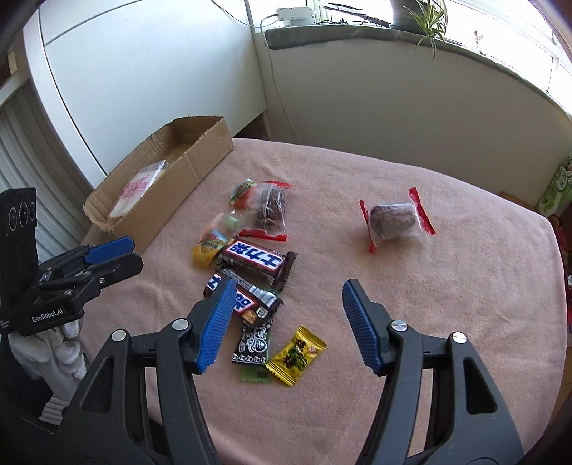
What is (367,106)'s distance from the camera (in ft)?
1.89

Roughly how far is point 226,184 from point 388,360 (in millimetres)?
293

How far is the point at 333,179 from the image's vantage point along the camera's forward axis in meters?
0.28

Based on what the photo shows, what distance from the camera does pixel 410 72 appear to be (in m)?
0.43

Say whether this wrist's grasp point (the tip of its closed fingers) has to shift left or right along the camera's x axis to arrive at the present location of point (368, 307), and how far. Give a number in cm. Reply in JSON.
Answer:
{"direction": "right", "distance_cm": 3.4}

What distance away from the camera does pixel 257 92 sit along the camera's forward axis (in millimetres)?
687

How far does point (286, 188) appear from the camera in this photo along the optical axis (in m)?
0.28

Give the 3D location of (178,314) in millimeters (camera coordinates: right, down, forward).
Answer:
(-110, 90, 190)

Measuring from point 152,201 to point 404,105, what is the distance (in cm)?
67.4

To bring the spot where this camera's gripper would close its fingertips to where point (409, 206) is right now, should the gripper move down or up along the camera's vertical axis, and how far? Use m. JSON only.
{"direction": "up", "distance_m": 0.055}

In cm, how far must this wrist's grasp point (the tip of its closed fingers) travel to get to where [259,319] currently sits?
6.1

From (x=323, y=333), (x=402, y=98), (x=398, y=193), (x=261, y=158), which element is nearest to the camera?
(x=323, y=333)

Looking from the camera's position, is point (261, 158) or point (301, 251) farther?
point (261, 158)

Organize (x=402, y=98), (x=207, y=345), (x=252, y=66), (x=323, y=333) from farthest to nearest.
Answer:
1. (x=252, y=66)
2. (x=402, y=98)
3. (x=323, y=333)
4. (x=207, y=345)

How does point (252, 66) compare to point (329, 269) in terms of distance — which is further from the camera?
point (252, 66)

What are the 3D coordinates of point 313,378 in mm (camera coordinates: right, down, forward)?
(21, 122, 144)

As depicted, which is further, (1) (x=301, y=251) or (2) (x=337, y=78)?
(2) (x=337, y=78)

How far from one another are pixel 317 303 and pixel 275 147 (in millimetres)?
255

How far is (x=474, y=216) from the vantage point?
0.672 ft

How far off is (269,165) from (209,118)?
149 mm

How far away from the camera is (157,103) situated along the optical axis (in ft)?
1.25

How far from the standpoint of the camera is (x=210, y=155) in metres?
0.31

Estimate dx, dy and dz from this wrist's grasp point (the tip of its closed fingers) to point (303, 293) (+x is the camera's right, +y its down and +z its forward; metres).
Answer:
(0.014, 0.026, 0.065)

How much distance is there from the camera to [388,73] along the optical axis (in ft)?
1.54

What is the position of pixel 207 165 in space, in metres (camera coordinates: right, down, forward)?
(-0.124, -0.093, 0.316)

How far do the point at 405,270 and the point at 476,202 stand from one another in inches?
6.46

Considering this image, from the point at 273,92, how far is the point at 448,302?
788 millimetres
